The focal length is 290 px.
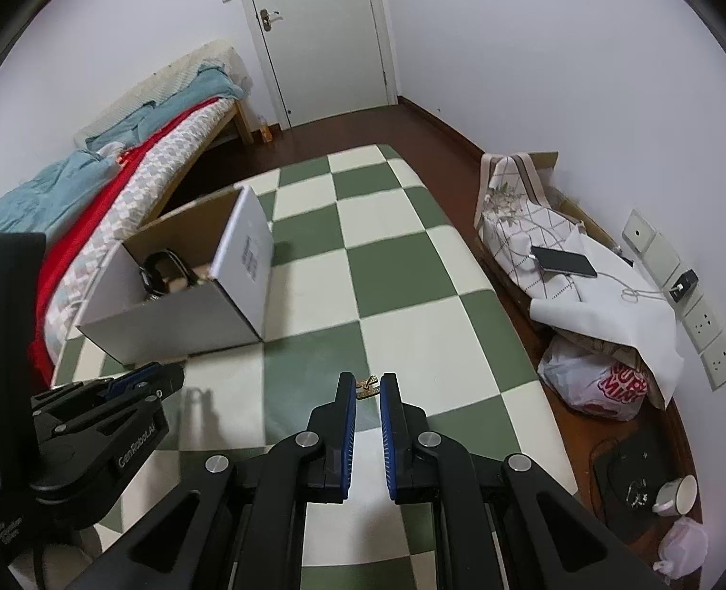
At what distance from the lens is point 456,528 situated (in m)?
0.040

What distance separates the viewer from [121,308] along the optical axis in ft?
0.757

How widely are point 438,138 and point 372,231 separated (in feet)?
4.831

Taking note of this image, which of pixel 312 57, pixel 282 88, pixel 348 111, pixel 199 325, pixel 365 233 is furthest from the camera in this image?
pixel 348 111

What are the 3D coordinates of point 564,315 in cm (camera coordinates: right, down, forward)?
(34.9, 3.2, 42.1)

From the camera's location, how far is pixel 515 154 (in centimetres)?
57.7

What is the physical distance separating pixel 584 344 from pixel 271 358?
52.6 centimetres

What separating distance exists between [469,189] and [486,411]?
3.595 feet

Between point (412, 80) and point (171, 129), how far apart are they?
1.479 meters

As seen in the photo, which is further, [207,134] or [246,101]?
[246,101]

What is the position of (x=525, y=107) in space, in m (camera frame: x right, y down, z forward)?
(0.518, -0.613, 0.697)

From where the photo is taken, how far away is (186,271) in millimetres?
248

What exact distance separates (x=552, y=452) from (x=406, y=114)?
211.9 centimetres

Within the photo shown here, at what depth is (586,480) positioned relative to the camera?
1.276 feet

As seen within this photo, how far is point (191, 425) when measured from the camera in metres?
0.173

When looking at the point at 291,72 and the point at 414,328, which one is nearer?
the point at 414,328

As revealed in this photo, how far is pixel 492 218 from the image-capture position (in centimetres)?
59.7

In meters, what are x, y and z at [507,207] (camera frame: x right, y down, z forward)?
(0.343, -0.212, 0.617)

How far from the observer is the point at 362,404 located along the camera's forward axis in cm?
16.9

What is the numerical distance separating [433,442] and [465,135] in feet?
4.847

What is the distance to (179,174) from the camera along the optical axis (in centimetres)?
81.7

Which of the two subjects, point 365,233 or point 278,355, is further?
point 365,233

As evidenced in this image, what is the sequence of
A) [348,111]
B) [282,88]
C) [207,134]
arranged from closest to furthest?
[207,134]
[282,88]
[348,111]
